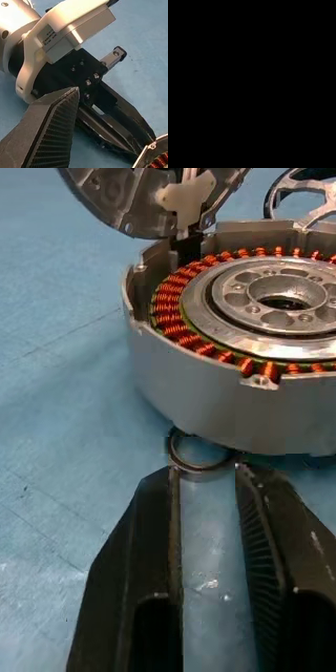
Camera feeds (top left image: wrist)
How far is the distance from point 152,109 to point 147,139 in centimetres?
5.4

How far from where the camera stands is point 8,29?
21.8cm

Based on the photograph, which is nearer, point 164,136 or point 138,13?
point 164,136

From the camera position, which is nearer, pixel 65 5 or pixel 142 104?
pixel 65 5

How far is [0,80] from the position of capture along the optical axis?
0.960 ft

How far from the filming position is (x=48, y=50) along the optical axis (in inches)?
7.50

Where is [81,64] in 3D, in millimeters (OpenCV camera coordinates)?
(-1, -15, 214)

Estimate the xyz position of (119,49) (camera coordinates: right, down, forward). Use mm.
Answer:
(31, -30, 232)

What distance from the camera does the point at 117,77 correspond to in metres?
0.290

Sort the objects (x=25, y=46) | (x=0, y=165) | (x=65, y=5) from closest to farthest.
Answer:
1. (x=0, y=165)
2. (x=65, y=5)
3. (x=25, y=46)

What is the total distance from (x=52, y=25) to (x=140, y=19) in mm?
243

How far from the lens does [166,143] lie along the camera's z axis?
0.629 feet

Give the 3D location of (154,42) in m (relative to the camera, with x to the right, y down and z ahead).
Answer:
(0.089, -0.052, 0.333)

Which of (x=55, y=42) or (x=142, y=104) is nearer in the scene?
(x=55, y=42)

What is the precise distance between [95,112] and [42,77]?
0.048m

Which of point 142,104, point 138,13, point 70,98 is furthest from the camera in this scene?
point 138,13

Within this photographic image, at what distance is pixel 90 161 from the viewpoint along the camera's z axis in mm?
215

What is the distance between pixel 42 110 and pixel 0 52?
168 millimetres

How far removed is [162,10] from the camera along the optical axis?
39.8 centimetres

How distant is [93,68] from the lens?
8.51 inches

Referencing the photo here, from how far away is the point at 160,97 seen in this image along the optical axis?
262 millimetres
